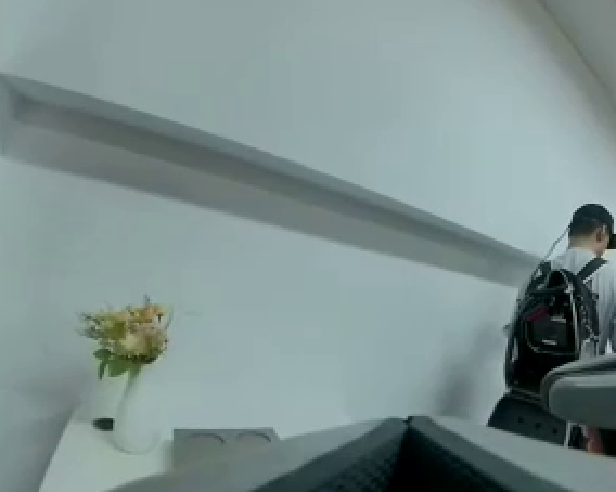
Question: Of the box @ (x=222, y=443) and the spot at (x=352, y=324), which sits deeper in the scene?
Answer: spot at (x=352, y=324)

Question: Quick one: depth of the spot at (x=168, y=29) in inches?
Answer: 29.3

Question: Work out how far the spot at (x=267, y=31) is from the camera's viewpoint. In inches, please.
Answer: 33.2

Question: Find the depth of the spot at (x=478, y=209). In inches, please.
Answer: 45.2

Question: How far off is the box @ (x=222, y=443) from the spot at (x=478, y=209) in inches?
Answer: 44.9

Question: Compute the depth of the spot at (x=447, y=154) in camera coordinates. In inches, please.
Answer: 43.0

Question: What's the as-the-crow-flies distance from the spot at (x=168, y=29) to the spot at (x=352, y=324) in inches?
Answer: 39.7

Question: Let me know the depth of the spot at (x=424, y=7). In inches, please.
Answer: 42.4

